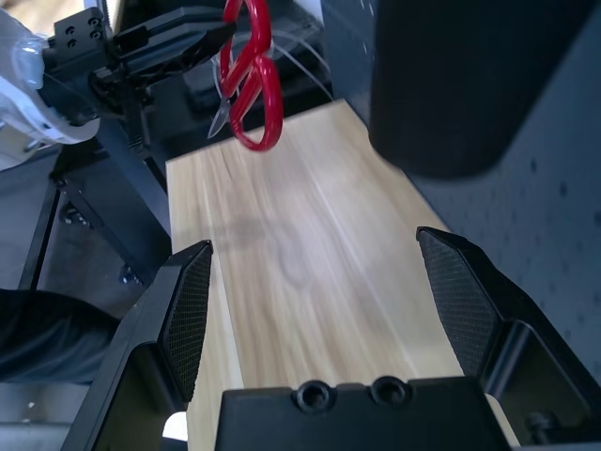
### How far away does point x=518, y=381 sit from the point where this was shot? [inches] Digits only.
3.3

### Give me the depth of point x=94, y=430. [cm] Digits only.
6.4

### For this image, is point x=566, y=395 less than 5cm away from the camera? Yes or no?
no

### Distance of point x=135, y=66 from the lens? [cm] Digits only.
25.0

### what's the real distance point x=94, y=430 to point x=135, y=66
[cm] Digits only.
24.7

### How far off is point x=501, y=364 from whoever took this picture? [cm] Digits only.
8.5

